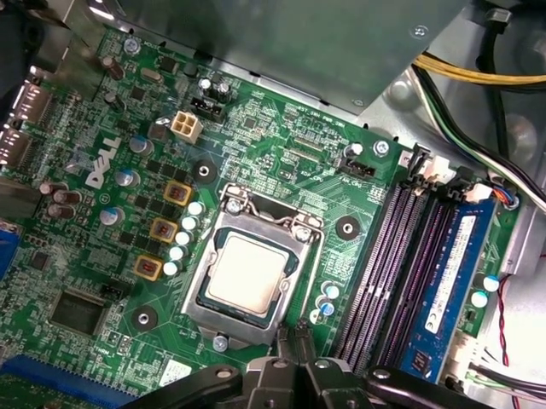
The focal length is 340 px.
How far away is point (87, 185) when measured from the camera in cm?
16.0

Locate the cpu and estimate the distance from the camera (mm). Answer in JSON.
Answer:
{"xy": [248, 271], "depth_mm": 158}

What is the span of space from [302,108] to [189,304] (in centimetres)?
10.9

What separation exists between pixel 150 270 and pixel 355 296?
96mm

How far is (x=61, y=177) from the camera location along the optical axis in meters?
0.16

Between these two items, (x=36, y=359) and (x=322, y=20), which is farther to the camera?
(x=36, y=359)

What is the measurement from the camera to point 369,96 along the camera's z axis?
155mm

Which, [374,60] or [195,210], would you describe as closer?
[374,60]

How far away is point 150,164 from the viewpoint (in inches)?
6.39

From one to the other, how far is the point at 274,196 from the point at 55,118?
0.11 meters

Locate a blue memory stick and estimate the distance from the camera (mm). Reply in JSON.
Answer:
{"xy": [448, 282], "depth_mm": 146}

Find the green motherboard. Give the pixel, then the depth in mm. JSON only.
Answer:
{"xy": [281, 145], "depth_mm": 168}

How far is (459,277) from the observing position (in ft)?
0.46

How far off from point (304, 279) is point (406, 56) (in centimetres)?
10.4

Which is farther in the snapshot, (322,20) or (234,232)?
(234,232)

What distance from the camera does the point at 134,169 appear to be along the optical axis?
0.16 metres

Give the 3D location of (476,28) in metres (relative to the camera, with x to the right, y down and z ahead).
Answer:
(0.115, -0.102, 0.188)

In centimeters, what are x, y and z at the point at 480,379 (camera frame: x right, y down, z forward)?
(8.7, 7.2, 14.0)

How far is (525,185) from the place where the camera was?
16.4cm

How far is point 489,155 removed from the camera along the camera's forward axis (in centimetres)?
17.1
